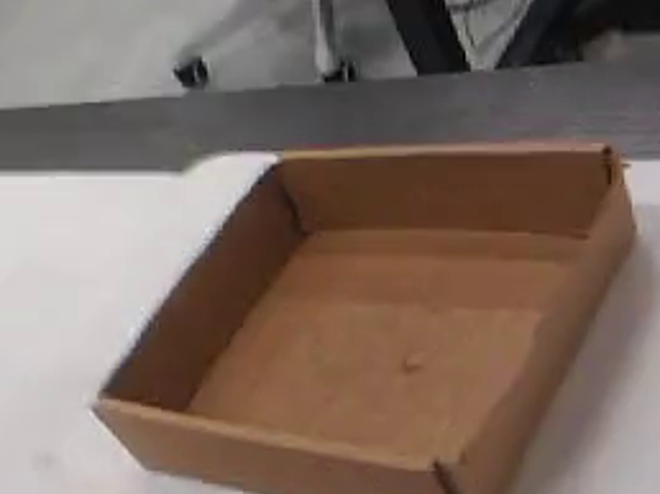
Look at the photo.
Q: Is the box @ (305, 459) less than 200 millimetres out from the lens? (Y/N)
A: N
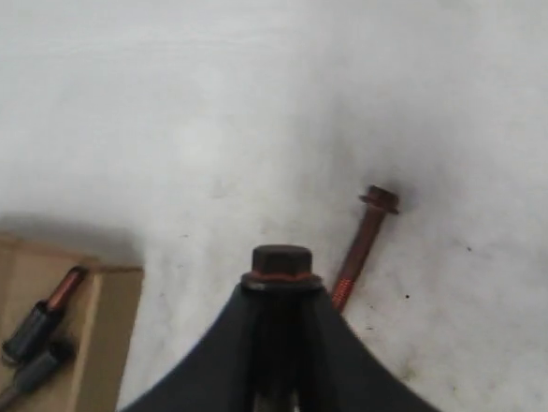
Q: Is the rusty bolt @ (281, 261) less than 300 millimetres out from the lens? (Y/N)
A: Y
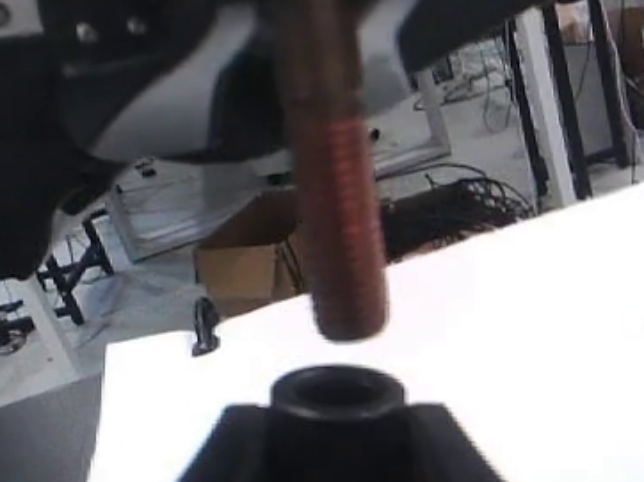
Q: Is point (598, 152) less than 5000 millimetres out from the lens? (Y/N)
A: Y
